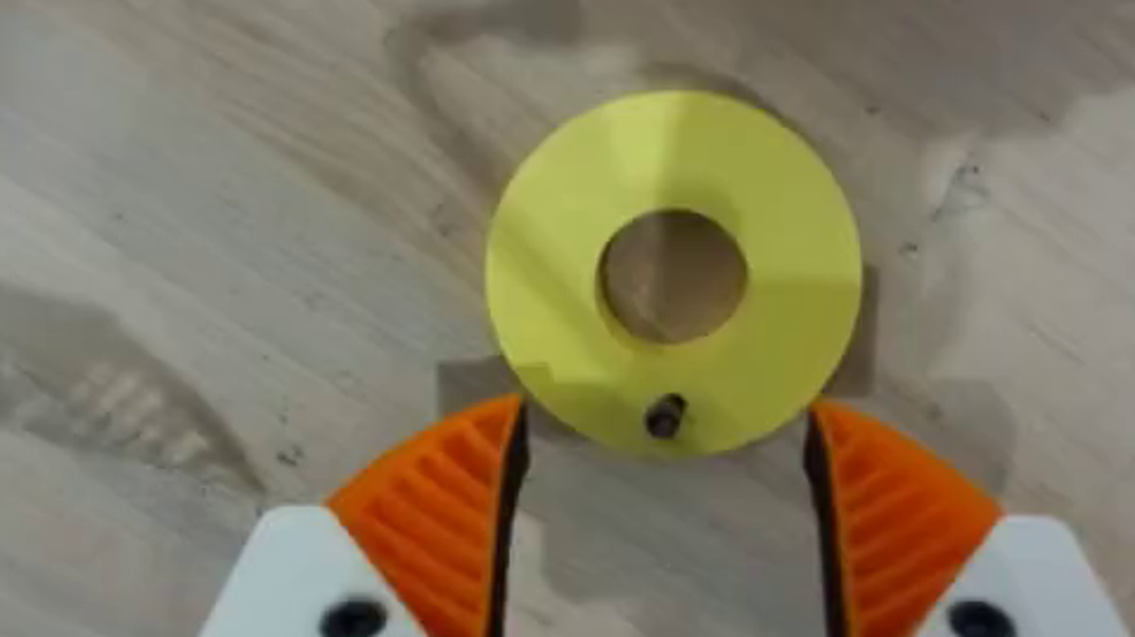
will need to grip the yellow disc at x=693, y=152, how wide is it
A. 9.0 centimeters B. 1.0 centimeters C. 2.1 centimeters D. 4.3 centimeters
A
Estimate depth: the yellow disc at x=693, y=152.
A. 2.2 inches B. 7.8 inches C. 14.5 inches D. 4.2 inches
B
